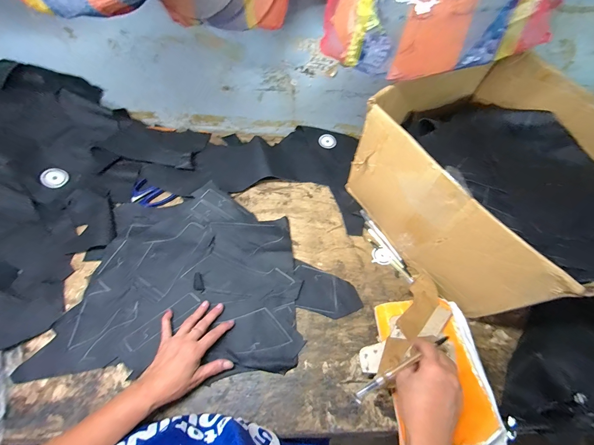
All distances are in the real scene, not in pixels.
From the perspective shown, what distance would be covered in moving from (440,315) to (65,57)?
34.97 inches

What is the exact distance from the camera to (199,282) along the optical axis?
491 millimetres

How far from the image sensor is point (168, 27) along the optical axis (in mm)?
506

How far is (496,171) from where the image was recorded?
1.500 feet

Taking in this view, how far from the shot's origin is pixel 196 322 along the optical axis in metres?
0.448

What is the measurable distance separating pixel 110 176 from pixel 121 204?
0.086 m

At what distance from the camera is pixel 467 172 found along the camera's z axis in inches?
17.83

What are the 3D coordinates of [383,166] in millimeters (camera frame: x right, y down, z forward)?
(144, -93, 463)

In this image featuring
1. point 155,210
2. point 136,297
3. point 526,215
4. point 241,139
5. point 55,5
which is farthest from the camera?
point 241,139

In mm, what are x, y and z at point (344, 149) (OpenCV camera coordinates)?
(118, -185, 697)

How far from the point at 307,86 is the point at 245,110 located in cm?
16.2

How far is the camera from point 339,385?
0.438 meters

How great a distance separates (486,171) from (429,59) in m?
0.202

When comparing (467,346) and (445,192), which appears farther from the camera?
(467,346)

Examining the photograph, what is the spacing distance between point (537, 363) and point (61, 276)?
0.796 metres

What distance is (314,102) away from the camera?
651 millimetres

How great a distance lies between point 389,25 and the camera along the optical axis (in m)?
0.352

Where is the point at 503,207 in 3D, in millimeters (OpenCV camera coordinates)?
(300, -21, 404)

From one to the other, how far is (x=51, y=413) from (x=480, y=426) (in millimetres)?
595

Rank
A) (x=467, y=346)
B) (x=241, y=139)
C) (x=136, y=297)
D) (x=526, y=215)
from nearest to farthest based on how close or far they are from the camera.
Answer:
(x=526, y=215)
(x=467, y=346)
(x=136, y=297)
(x=241, y=139)

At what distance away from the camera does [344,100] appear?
25.28 inches

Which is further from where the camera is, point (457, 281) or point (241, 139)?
point (241, 139)
